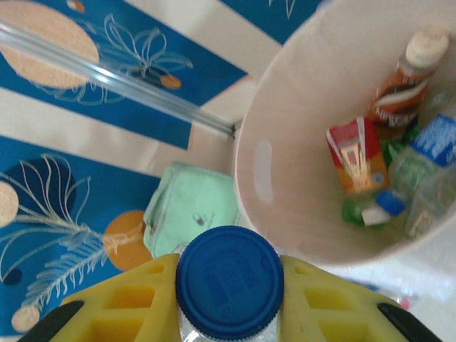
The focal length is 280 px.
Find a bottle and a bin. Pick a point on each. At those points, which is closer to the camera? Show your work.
Bottle: at (396, 101), depth ≈ 32.2 cm
Bin: at (320, 82), depth ≈ 36.3 cm
Compare the depths: 32.2 < 36.3
Answer: bottle
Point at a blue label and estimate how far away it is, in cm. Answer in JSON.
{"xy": [436, 142], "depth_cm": 27.5}
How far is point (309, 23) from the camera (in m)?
0.304
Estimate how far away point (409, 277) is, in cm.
20.2
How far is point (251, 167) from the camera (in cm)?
35.4
